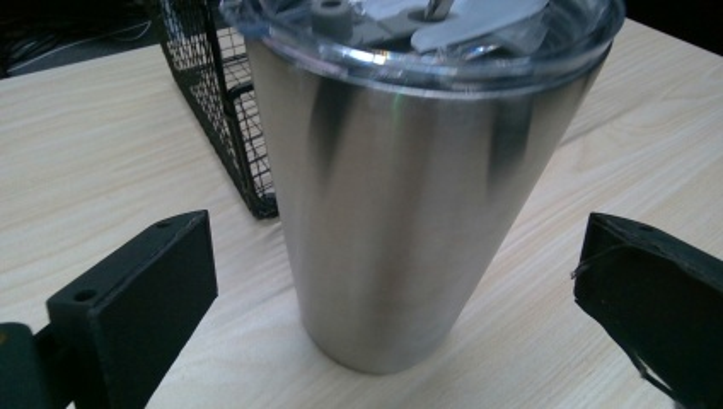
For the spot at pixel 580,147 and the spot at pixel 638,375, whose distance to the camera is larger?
the spot at pixel 580,147
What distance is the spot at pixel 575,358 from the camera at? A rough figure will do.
approx. 192 millimeters
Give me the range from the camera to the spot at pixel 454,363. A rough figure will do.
approx. 189 millimeters
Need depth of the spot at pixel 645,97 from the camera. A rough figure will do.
approx. 356 millimeters
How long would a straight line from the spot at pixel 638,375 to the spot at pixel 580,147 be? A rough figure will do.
approx. 182 millimeters
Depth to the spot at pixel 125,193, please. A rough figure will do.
approx. 256 millimeters
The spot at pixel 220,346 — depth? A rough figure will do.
approx. 191 millimeters
